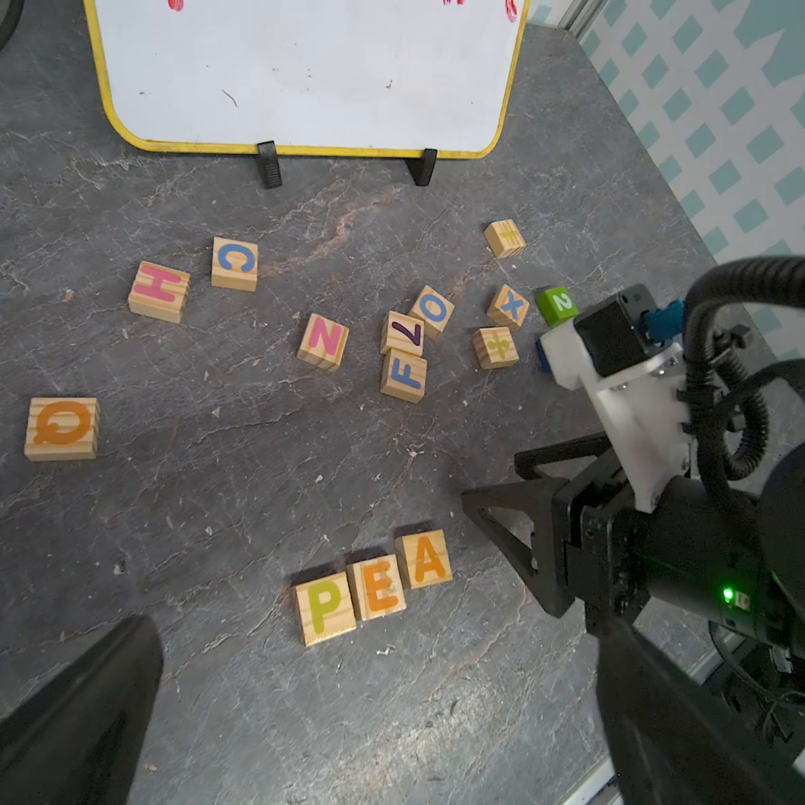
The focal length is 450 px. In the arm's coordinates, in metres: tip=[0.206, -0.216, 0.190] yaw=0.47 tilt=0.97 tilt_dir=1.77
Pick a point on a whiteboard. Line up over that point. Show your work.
Whiteboard: at (325, 76)
Spot straight below the gripper: (252, 631)
Gap right in the image ≈ 0.004 m
Gap up in the image ≈ 0.355 m
Image right, in the arm's axes = (cos(yaw), sin(yaw)) = (cos(0.47), sin(0.47)) = (0.892, 0.453)
Image up, in the arm's axes = (-sin(yaw), cos(yaw)) = (-0.453, 0.892)
Move = gap right * image right + gap up * image up = 0.004 * (0.892, 0.453) + 0.355 * (-0.453, 0.892) = (-0.157, 0.318) m
Goal = tip + move = (0.206, -0.216) + (-0.157, 0.318) = (0.049, 0.102) m
Length of the move = sqrt((-0.157)^2 + 0.318^2) = 0.355 m
Lined up to begin with (within 0.02 m)? 0.355 >= 0.02, so no
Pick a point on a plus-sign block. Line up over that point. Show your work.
Plus-sign block: at (495, 347)
Spot straight below the gripper: (252, 631)
Gap right in the image ≈ 0.173 m
Gap up in the image ≈ 0.196 m
Image right, in the arm's axes = (cos(yaw), sin(yaw)) = (cos(0.47), sin(0.47)) = (0.892, 0.453)
Image up, in the arm's axes = (-sin(yaw), cos(yaw)) = (-0.453, 0.892)
Move = gap right * image right + gap up * image up = 0.173 * (0.892, 0.453) + 0.196 * (-0.453, 0.892) = (0.066, 0.253) m
Goal = tip + move = (0.206, -0.216) + (0.066, 0.253) = (0.272, 0.037) m
Length of the move = sqrt(0.066^2 + 0.253^2) = 0.261 m
Lined up to begin with (within 0.02 m)? 0.261 >= 0.02, so no
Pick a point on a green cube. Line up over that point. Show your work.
Green cube: at (557, 294)
Spot straight below the gripper: (252, 631)
Gap right in the image ≈ 0.249 m
Gap up in the image ≈ 0.265 m
Image right, in the arm's axes = (cos(yaw), sin(yaw)) = (cos(0.47), sin(0.47)) = (0.892, 0.453)
Image up, in the arm's axes = (-sin(yaw), cos(yaw)) = (-0.453, 0.892)
Move = gap right * image right + gap up * image up = 0.249 * (0.892, 0.453) + 0.265 * (-0.453, 0.892) = (0.102, 0.349) m
Goal = tip + move = (0.206, -0.216) + (0.102, 0.349) = (0.308, 0.133) m
Length of the move = sqrt(0.102^2 + 0.349^2) = 0.364 m
Lined up to begin with (within 0.02 m)? 0.364 >= 0.02, so no
